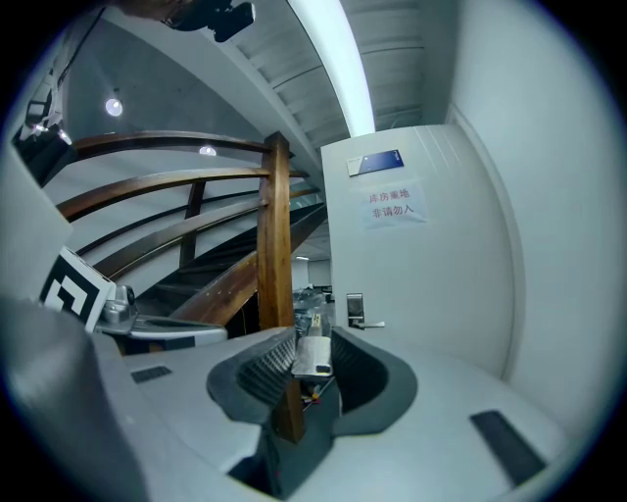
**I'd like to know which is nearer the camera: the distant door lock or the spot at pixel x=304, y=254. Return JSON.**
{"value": "distant door lock"}

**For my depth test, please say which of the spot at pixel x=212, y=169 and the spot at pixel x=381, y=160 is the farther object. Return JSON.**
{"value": "spot at pixel x=381, y=160"}

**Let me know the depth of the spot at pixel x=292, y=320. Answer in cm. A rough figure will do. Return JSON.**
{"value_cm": 81}

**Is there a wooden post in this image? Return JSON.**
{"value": true}

